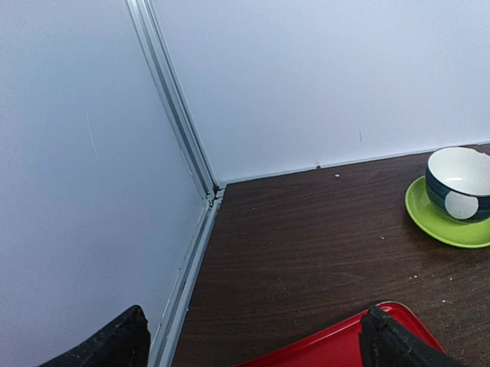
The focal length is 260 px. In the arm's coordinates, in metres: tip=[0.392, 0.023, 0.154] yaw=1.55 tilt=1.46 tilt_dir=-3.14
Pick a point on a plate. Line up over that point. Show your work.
Plate: pixel (452, 232)
Where the gripper would land: below the picture
Error right in the picture: about 0.210 m
Error up in the picture: about 0.129 m
Picture right, in the arm's axes = (cos(yaw), sin(yaw)) = (cos(1.55), sin(1.55)) = (0.021, 1.000)
Picture up, in the arm's axes = (-sin(yaw), cos(yaw)) = (-1.000, 0.021)
Move = error right * picture right + error up * picture up = 0.210 * (0.021, 1.000) + 0.129 * (-1.000, 0.021) = (-0.125, 0.213) m
Goal = tip + move = (0.392, 0.023) + (-0.125, 0.213) = (0.267, 0.236) m
Distance to move = sqrt((-0.125)^2 + 0.213^2) = 0.247 m
Lined up before moving (within 0.02 m)? 0.247 >= 0.02, so no
